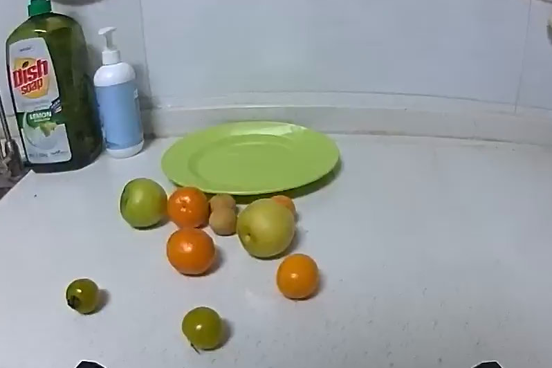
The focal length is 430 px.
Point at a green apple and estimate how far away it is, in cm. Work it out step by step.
Position in the image: (265, 225)
Opposite edges: (236, 228), (295, 228)
Size in the image = 295 - 236 = 59 px
True size ≈ 5.0 cm
Depth = focal length * true size / size in the image = 430 * 5.0 / 59 = 36.4 cm
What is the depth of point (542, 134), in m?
0.621
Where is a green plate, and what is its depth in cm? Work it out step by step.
Position in the image: (254, 156)
Opposite edges: (162, 158), (338, 158)
Size in the image = 338 - 162 = 176 px
True size ≈ 22.1 cm
Depth = focal length * true size / size in the image = 430 * 22.1 / 176 = 54.0 cm
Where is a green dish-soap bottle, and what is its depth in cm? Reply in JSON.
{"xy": [46, 50], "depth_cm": 44.6}
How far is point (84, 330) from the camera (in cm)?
30.1
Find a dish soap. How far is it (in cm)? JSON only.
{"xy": [115, 81], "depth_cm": 51.0}
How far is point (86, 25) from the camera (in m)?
0.543
